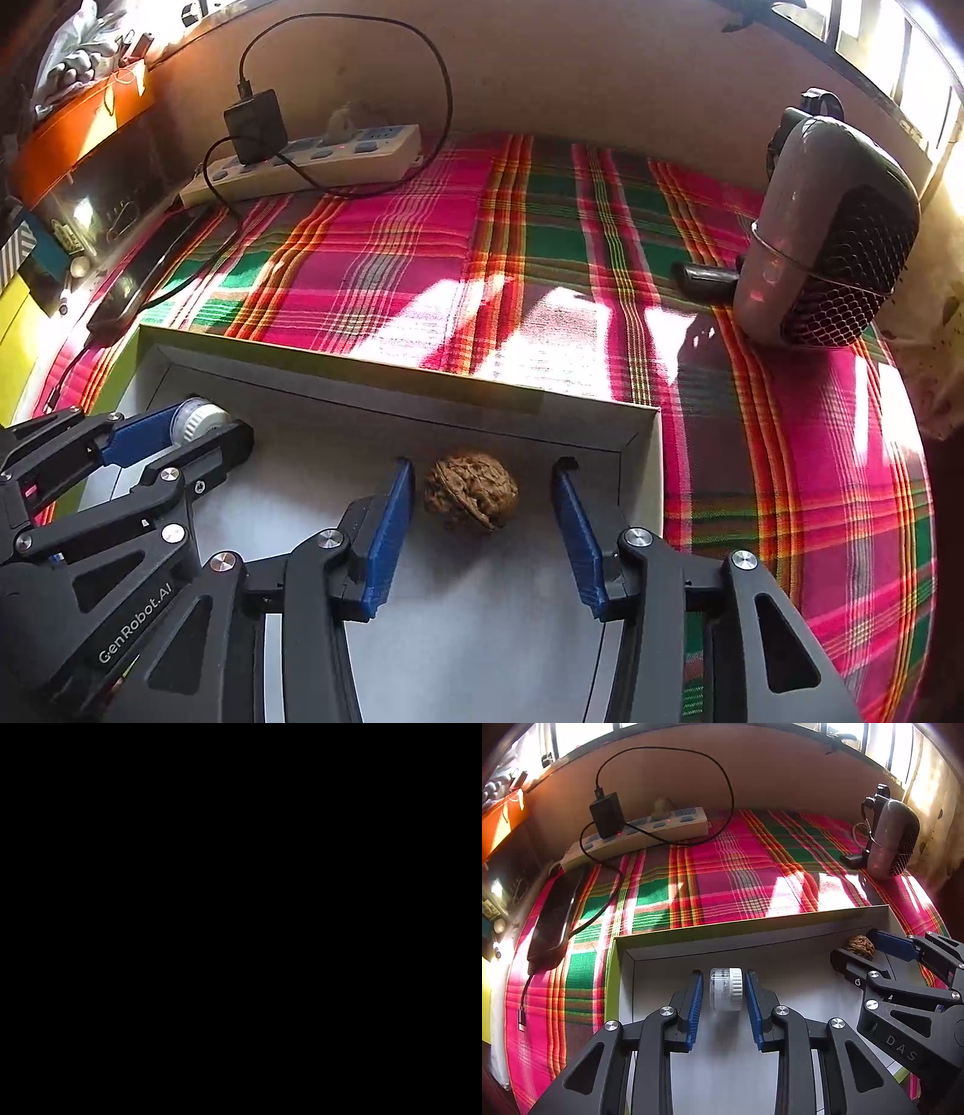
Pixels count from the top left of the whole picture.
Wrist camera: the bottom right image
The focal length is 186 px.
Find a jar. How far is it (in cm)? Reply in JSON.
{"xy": [726, 989], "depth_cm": 9.9}
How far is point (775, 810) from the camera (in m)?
0.325
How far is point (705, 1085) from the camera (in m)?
0.086
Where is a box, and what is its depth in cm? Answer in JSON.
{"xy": [753, 924], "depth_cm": 11.8}
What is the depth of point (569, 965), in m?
0.131
